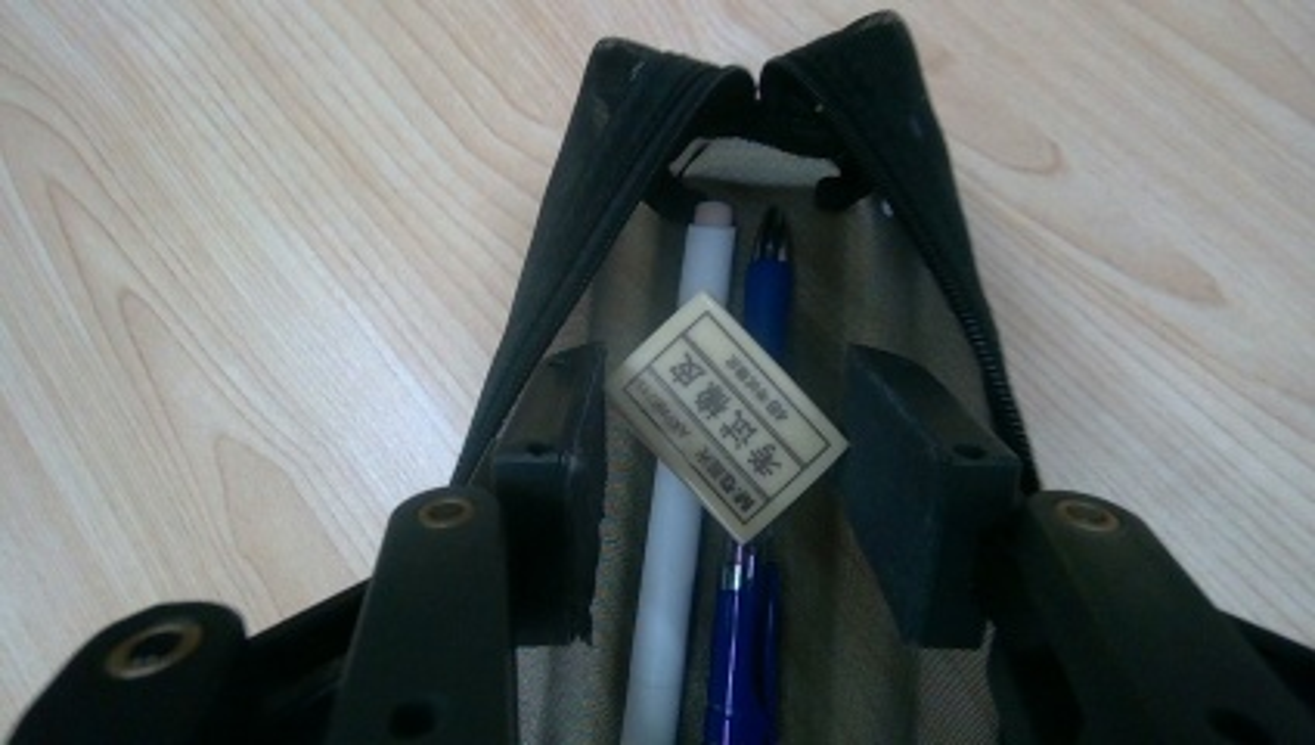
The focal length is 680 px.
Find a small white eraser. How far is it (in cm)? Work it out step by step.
Location: (724, 417)
Edge pixels: (650, 340), (798, 495)
Span in the image = sqrt((798 - 650)^2 + (495 - 340)^2) = 214 px
Actual span ≈ 3.5 cm
Distance from the camera = focal length * actual span / span in the image = 680 * 3.5 / 214 = 11.1 cm
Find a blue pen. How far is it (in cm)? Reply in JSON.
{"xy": [752, 659], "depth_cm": 15.6}
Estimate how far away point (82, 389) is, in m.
0.20
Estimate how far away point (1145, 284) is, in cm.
16.9
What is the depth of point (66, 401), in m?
0.20
